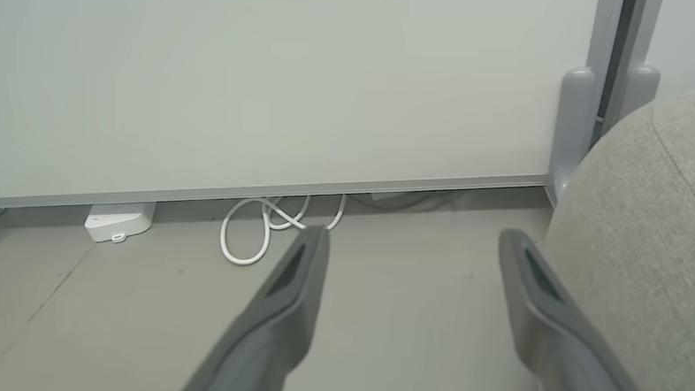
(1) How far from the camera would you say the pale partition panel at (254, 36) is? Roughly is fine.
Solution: About 54 centimeters
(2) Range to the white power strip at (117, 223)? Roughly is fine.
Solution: About 75 centimeters
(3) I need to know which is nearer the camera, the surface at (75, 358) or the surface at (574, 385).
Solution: The surface at (574, 385)
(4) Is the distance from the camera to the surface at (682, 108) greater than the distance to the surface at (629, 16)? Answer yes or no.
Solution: No
